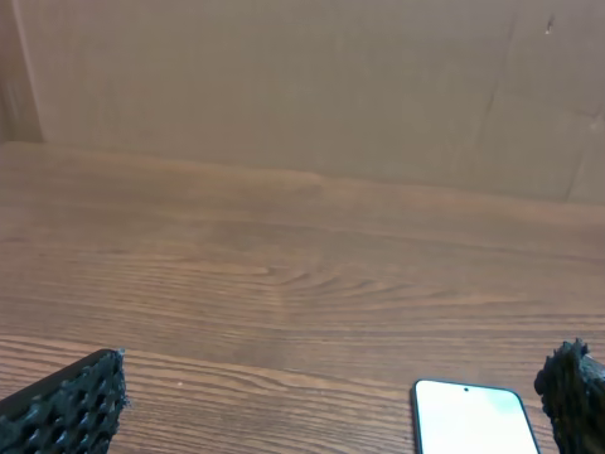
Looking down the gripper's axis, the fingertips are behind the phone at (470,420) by 0.113 m.
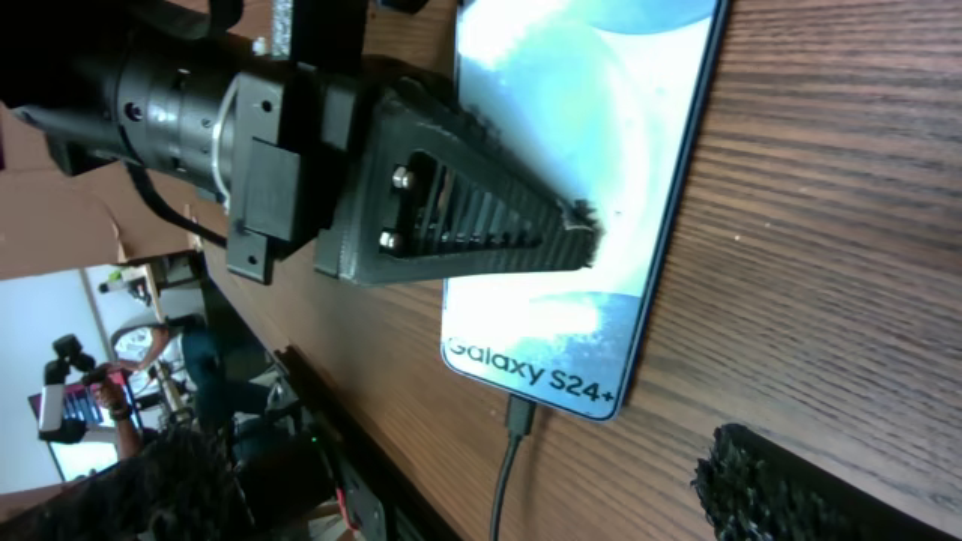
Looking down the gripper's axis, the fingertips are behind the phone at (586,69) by 0.097 m.
